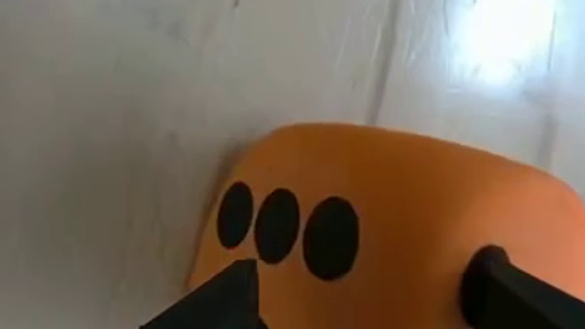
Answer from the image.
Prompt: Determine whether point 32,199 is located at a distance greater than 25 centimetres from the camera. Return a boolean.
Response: false

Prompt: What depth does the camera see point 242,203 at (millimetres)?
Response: about 124 millimetres

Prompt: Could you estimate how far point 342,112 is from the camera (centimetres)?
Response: about 14 centimetres

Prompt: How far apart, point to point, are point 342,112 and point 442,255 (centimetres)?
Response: about 6 centimetres

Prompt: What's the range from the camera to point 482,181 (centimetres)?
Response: about 10 centimetres

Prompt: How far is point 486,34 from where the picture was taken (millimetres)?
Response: about 173 millimetres

